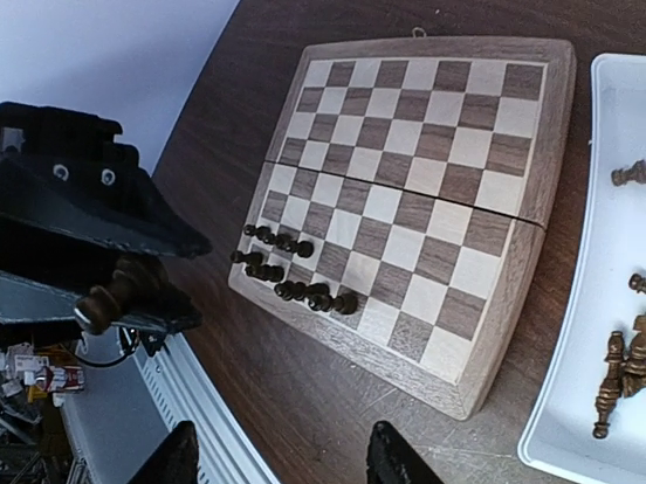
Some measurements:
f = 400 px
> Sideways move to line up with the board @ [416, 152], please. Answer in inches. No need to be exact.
Right by 4 inches
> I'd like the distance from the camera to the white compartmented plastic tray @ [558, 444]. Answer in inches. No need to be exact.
8 inches
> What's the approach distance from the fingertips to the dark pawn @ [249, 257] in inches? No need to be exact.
11 inches
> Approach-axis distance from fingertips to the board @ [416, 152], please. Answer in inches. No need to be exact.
9 inches
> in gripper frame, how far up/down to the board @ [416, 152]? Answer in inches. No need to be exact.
Up by 1 inch
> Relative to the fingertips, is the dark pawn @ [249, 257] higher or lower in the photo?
Higher
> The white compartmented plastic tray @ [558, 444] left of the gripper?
Nope
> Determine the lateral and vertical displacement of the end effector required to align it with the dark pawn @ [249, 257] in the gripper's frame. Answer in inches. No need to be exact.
Left by 1 inch, then down by 4 inches
